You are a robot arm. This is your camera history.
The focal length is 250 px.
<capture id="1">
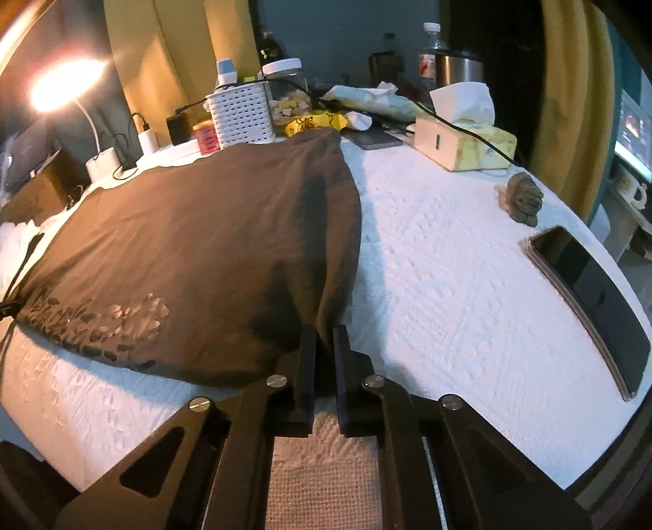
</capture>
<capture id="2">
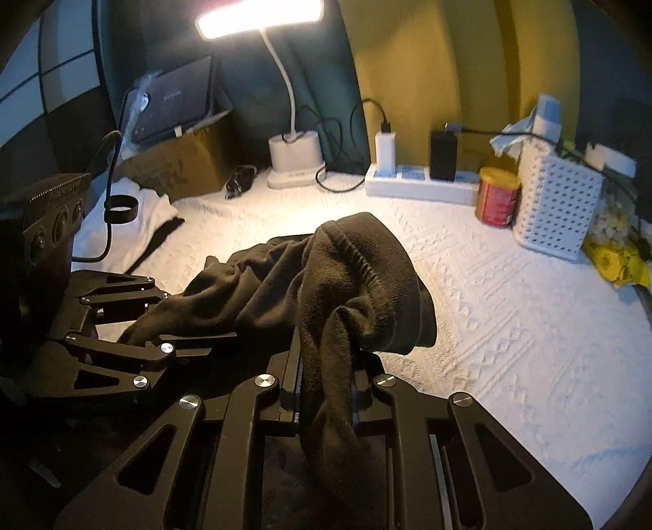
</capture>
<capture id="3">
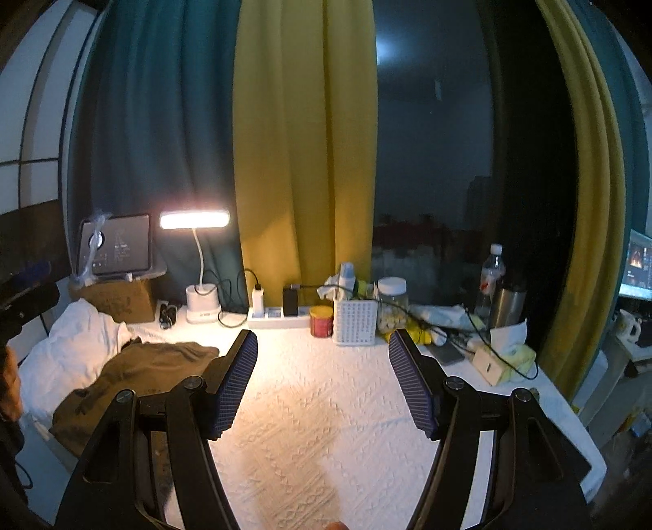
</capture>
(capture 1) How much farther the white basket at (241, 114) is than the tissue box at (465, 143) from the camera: 0.117 metres.
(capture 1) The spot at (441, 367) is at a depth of 0.110 metres.
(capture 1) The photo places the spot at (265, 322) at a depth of 0.131 metres.
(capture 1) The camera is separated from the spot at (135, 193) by 0.307 metres.
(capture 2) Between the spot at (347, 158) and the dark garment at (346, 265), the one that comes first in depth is the dark garment at (346, 265).
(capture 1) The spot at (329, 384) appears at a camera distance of 0.108 metres.
